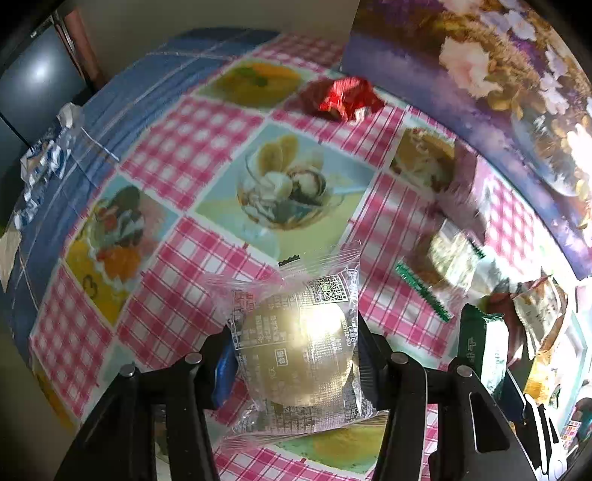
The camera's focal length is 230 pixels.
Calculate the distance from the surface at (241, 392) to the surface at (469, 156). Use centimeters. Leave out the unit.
28.8
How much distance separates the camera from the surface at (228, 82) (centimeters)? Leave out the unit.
23.7
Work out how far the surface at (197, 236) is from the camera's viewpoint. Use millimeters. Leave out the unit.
169
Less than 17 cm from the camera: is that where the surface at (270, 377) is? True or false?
true
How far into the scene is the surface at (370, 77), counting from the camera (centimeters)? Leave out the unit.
23.8
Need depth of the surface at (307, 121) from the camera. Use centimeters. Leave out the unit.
21.1
